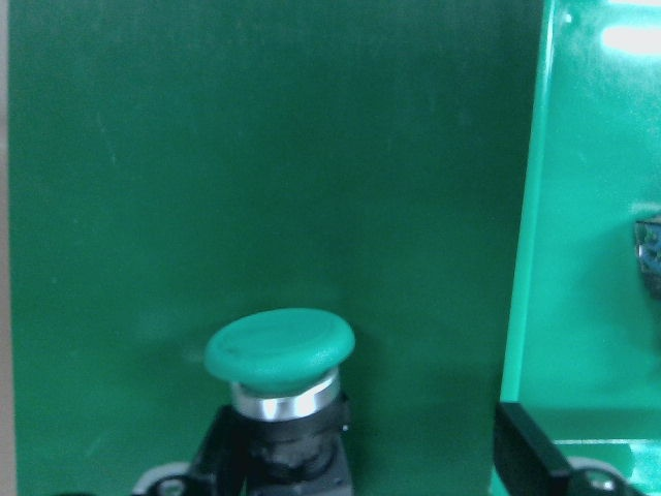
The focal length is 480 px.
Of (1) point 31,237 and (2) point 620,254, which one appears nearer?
(1) point 31,237

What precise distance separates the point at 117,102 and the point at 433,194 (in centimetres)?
9.3

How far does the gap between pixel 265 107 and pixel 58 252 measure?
7.1 cm

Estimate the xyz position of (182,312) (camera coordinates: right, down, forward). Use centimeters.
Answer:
(-4.4, 1.9, 14.0)

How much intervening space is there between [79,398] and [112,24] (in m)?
0.106

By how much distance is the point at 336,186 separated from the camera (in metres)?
0.140

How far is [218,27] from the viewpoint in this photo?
0.432ft

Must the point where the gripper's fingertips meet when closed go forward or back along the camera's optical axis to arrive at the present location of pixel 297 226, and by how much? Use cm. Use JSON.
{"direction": "back", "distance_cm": 2.0}

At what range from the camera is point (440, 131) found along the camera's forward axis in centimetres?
14.1

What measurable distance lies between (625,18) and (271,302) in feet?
0.662

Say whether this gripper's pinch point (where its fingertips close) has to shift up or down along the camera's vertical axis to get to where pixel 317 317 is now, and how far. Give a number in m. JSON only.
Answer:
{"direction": "up", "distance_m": 0.038}

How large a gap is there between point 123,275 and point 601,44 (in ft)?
0.714

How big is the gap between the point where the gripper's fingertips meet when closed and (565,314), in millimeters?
122

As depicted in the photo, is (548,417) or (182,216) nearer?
(182,216)

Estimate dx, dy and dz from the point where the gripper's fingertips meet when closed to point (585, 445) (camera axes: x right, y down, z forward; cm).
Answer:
(11.2, 4.0, 7.5)

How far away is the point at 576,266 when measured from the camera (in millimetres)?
225

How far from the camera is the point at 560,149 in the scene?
21.7 centimetres

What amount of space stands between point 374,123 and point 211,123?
46 mm

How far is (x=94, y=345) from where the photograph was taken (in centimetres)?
13.8

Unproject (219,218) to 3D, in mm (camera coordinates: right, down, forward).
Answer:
(-32, -8, 138)

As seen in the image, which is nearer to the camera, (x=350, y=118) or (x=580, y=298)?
(x=350, y=118)

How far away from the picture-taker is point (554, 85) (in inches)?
8.38

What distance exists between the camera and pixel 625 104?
217mm

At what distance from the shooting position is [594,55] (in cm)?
21.3

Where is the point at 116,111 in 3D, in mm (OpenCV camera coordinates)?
(-59, -38, 132)
